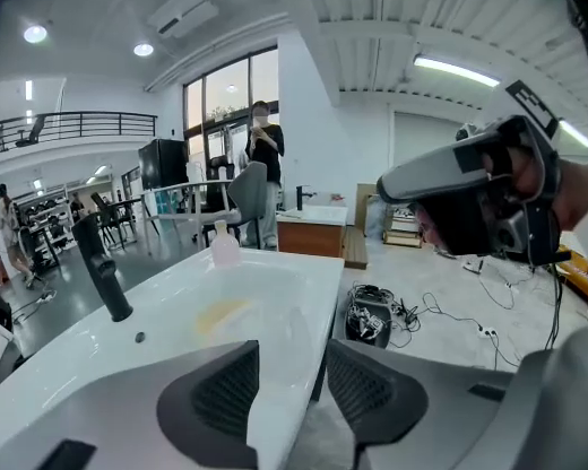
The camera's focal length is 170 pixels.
lens-to-spot at pixel (195, 238) distance ... 7.1 feet
farther from lens, the spot at pixel (408, 337) or the bottle at pixel (225, 249) ... the spot at pixel (408, 337)
which nearer the spot at pixel (285, 99) vs the spot at pixel (166, 127) ... the spot at pixel (285, 99)
depth order the spot at pixel (317, 145) vs the spot at pixel (176, 194) - farther ... the spot at pixel (176, 194)
